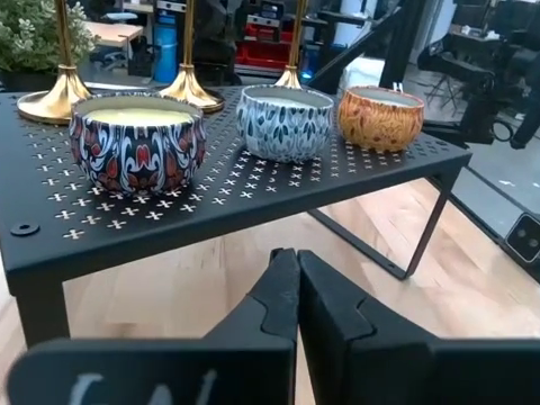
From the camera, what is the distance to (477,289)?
1.200 ft

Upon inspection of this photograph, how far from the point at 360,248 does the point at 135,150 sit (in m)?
0.301

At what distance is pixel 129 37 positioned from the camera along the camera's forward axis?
81.42 inches

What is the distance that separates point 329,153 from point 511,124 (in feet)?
2.562

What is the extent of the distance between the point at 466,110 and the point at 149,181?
898 mm

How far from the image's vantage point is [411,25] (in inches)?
28.13

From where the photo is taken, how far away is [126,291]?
297mm

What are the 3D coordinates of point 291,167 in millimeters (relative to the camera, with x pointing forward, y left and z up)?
(224, -13, 22)

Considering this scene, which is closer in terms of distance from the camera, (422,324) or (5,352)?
(5,352)

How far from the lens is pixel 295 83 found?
1.190ft

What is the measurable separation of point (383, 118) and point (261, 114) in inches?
3.61

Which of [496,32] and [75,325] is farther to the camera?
[496,32]

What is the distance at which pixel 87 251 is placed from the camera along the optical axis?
0.132 metres

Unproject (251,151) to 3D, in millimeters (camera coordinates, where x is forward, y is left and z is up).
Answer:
(228, 12, 32)

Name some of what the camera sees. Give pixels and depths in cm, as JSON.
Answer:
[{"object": "candlestick holders", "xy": [55, 102], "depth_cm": 23.6}]

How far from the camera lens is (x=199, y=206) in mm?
169

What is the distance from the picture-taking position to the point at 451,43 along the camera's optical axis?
0.932 metres

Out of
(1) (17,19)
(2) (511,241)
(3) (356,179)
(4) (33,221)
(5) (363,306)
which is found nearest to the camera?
(5) (363,306)
